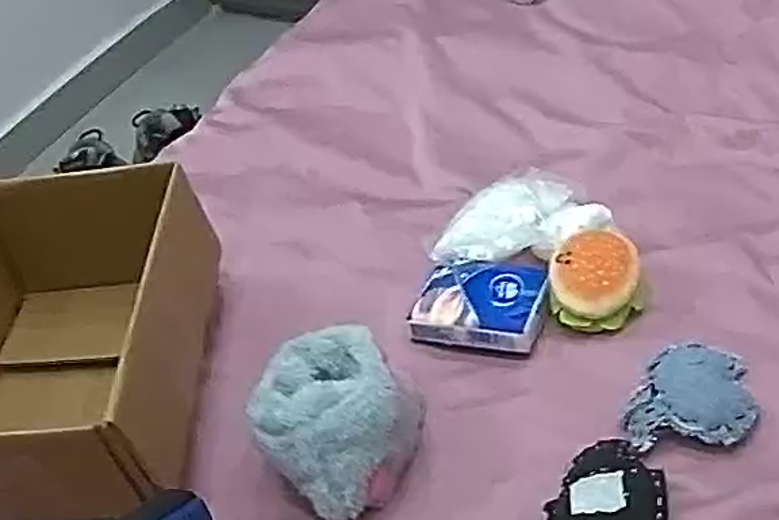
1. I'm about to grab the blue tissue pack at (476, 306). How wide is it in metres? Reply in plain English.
The blue tissue pack at (476, 306) has a width of 0.074 m.
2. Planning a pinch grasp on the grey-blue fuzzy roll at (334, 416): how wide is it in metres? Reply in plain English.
The real-world width of the grey-blue fuzzy roll at (334, 416) is close to 0.074 m.
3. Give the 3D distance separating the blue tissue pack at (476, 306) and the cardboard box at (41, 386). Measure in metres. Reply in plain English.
Between the blue tissue pack at (476, 306) and the cardboard box at (41, 386), the distance is 0.283 m.
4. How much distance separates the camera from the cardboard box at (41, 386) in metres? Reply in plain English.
The depth at the cardboard box at (41, 386) is 0.579 m.
